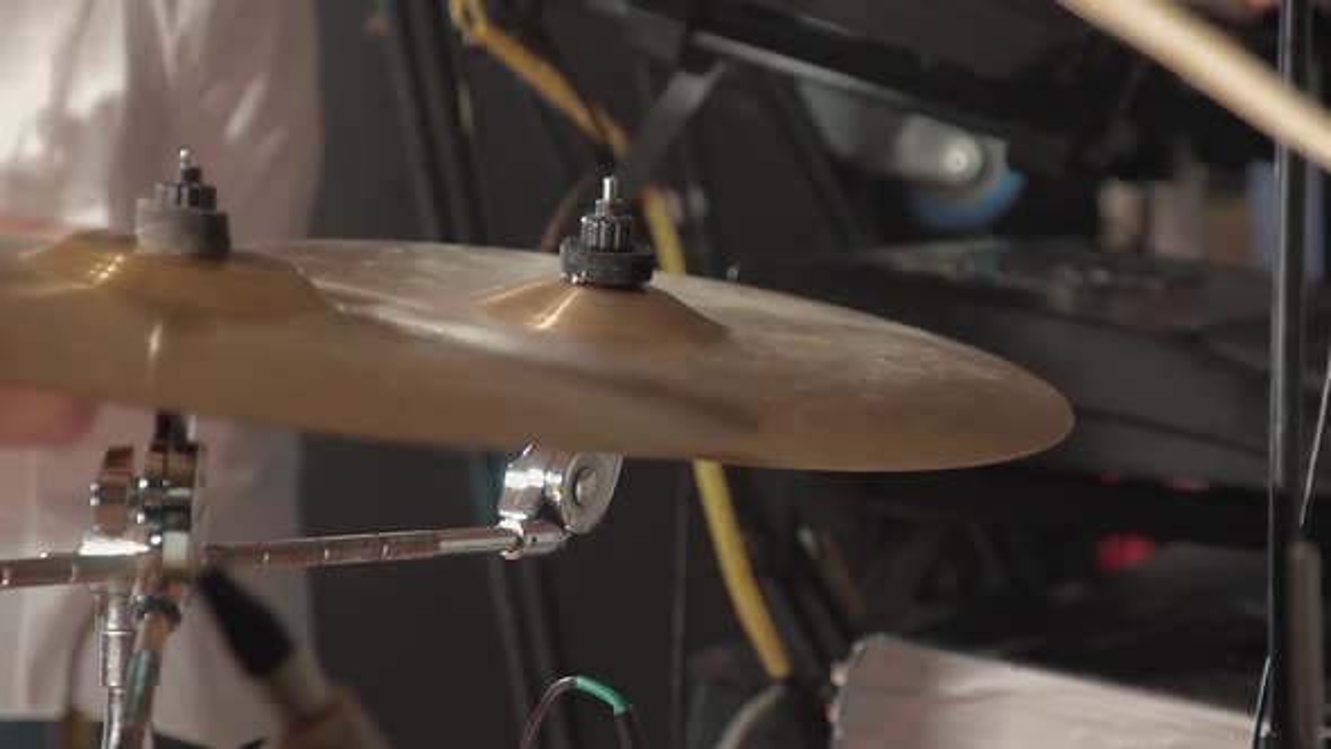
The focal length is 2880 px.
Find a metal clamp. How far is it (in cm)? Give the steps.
Pixel: (556, 497)
Edge pixels: (501, 526), (619, 456)
Span in the image = √((619 - 501)² + (526 - 456)²) = 137 px
Physical span ≈ 5.8 cm
Distance from the camera = focal length · physical span / span in the image = 2880 · 5.8 / 137 = 121.9 cm
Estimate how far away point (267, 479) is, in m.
1.928
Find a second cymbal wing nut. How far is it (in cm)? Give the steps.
Pixel: (183, 217)
Edge pixels: (163, 183), (208, 258)
Span in the image = √((208 - 163)² + (258 - 183)²) = 87 px
Physical span ≈ 3.3 cm
Distance from the camera = focal length · physical span / span in the image = 2880 · 3.3 / 87 = 109.2 cm
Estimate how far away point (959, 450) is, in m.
1.127
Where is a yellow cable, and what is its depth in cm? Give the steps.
Pixel: (738, 569)
Edge pixels: (700, 461), (779, 680)
Span in the image = √((779 - 700)² + (680 - 461)²) = 233 px
Physical span ≈ 14.0 cm
Distance from the camera = focal length · physical span / span in the image = 2880 · 14.0 / 233 = 173.0 cm
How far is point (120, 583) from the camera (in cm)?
110.0
